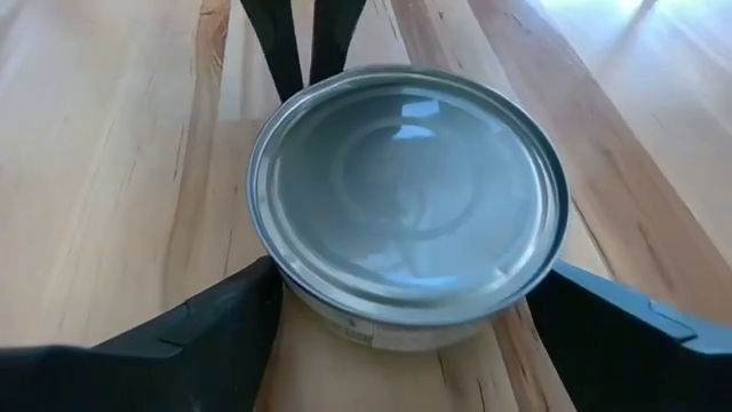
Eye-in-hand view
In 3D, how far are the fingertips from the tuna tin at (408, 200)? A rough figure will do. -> 1 inch
